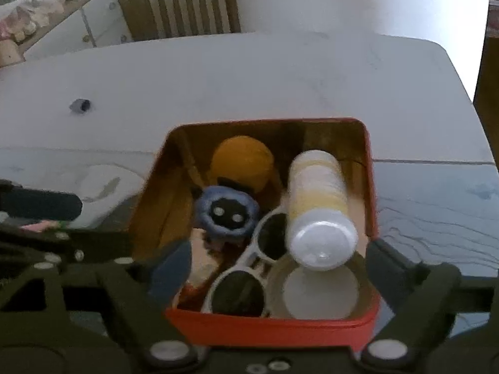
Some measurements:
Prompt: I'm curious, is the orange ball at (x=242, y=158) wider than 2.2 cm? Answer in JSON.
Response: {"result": true}

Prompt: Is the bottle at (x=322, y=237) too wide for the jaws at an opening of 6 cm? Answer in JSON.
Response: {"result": false}

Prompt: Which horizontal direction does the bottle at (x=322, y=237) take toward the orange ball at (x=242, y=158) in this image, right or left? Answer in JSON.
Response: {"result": "left"}

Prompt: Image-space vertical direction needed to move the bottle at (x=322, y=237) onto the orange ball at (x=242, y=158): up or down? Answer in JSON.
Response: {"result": "up"}

